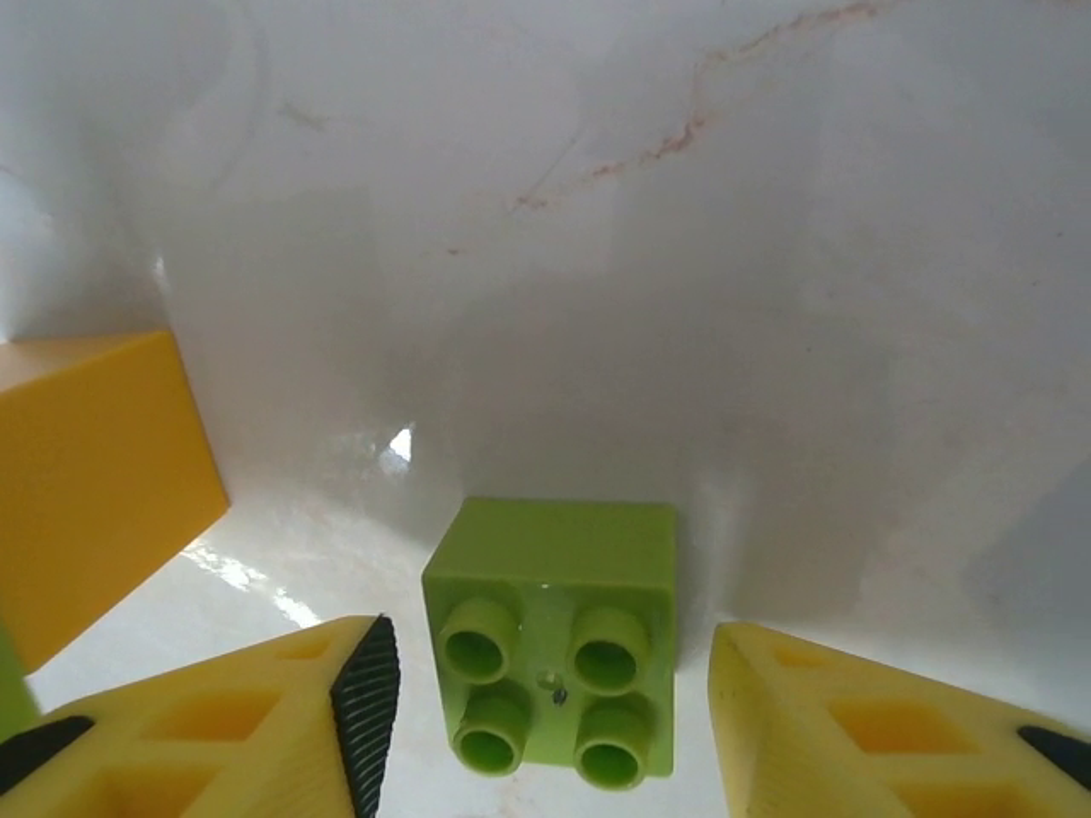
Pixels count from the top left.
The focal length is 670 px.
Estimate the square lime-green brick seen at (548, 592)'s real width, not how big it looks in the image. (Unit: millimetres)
About 29 millimetres

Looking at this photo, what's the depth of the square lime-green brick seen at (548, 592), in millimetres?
About 80 millimetres

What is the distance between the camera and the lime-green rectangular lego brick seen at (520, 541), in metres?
About 0.088 metres

